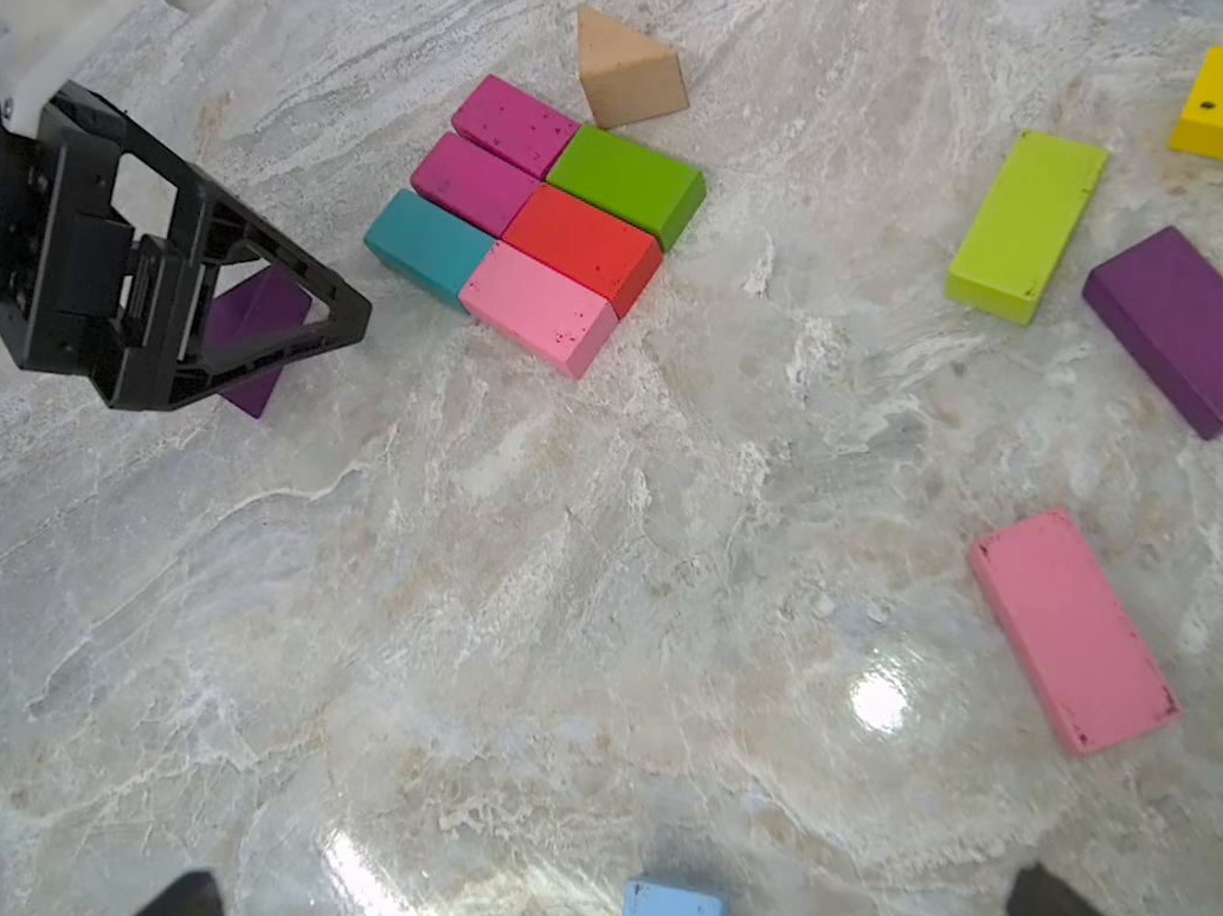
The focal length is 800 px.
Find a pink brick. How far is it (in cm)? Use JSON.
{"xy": [1108, 698], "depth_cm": 21.6}
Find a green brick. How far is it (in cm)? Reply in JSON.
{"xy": [998, 278], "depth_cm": 26.6}
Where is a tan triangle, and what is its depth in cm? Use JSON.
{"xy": [611, 47], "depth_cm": 32.7}
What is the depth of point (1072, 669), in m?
0.22
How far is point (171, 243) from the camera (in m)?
0.23
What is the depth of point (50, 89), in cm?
22.6
